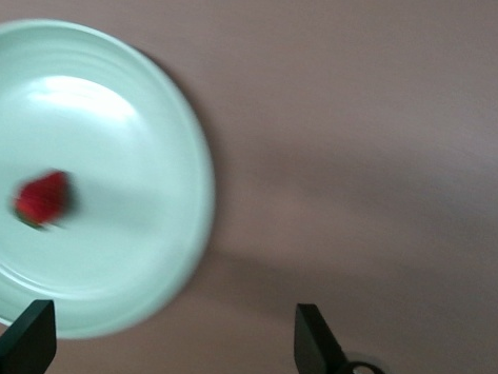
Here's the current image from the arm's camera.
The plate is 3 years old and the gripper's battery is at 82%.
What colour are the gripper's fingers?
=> Black
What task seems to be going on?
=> Moving a piece of fruit
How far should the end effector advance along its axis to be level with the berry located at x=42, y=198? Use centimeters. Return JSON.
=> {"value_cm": 8.7}
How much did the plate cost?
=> Can't tell from the photo
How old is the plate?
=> The plate is 3 years old.
